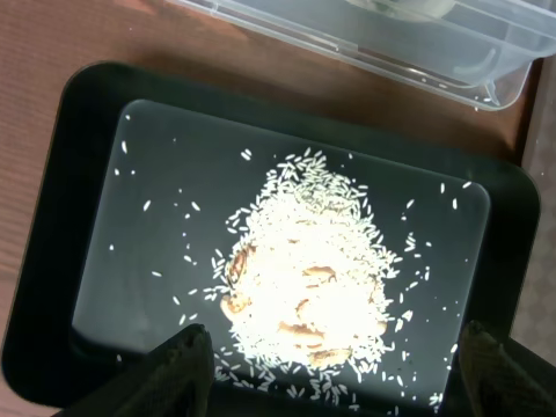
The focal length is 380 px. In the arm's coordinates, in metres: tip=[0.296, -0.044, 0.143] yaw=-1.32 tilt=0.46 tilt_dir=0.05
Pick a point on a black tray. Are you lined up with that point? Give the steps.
Black tray: pixel (58, 363)
Spot straight below the gripper: (308, 261)
Offset right in the image ≈ -0.151 m
Offset up in the image ≈ -0.061 m
Image right, in the arm's axes = (cos(yaw), sin(yaw)) = (cos(-1.32), sin(-1.32)) = (0.248, -0.969)
Image up, in the arm's axes = (-sin(yaw), cos(yaw)) = (0.969, 0.248)
Move = offset right × image right + offset up × image up = -0.151 × (0.248, -0.969) + (-0.061) × (0.969, 0.248) = (-0.097, 0.131) m
New position = tip + move = (0.296, -0.044) + (-0.097, 0.131) = (0.199, 0.087) m
Distance to move = √((-0.097)² + 0.131²) = 0.163 m
Lined up (within 0.02 m)? 0.163 ≥ 0.02, so no
